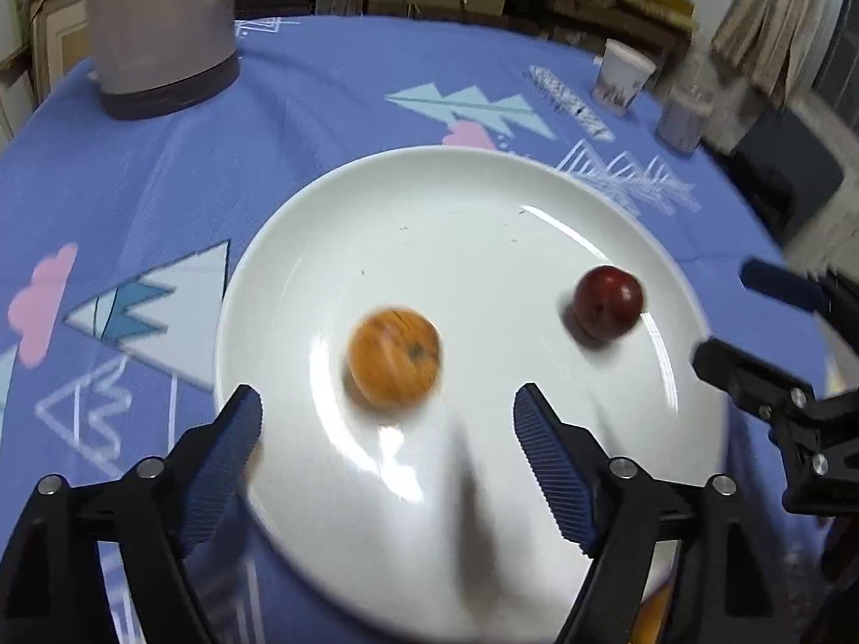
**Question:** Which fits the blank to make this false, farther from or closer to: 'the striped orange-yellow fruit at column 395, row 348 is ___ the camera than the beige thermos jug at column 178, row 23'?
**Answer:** farther from

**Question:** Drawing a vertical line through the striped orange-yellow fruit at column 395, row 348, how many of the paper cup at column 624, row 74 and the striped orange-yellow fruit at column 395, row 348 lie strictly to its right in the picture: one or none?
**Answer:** one

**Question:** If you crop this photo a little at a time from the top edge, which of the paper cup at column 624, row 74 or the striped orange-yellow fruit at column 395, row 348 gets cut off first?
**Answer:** the paper cup

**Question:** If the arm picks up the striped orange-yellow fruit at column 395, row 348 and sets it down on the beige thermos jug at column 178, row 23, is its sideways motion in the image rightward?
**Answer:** no

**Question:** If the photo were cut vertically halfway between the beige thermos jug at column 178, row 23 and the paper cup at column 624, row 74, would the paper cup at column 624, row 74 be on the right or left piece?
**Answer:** right

